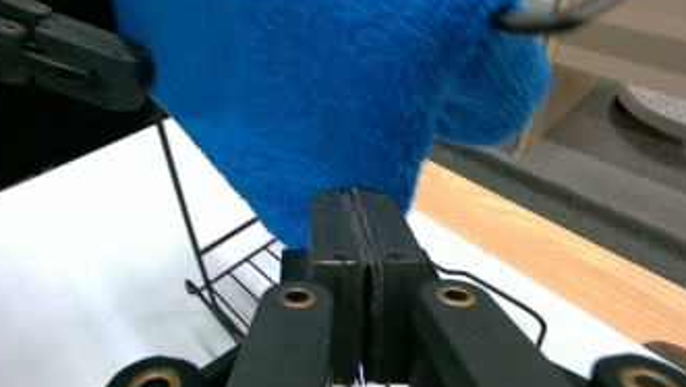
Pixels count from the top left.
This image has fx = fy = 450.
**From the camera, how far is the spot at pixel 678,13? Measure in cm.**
approx. 110.0 cm

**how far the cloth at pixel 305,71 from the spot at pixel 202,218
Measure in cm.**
approx. 32.1 cm

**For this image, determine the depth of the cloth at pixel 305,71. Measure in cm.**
approx. 14.1 cm

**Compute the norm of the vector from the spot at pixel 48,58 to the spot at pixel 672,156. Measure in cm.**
approx. 178.4 cm

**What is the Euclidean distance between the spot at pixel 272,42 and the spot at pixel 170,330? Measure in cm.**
approx. 27.0 cm

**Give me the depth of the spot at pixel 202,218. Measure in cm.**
approx. 42.9 cm

